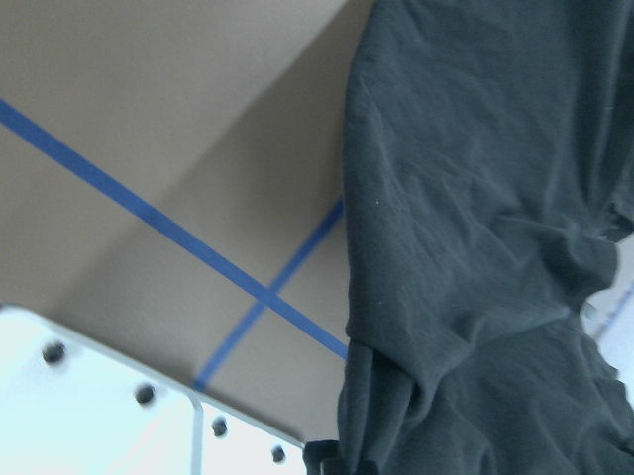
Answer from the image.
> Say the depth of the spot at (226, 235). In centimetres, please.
The depth is 29.0 centimetres.
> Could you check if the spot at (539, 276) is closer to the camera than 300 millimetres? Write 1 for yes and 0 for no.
0
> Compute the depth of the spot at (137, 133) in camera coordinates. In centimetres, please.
Around 25.4 centimetres.
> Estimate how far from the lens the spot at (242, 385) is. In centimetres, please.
Depth: 32.7 centimetres.
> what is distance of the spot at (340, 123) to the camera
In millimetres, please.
Somewhere near 302 millimetres.
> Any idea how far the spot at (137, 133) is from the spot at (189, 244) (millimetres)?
Approximately 71 millimetres.
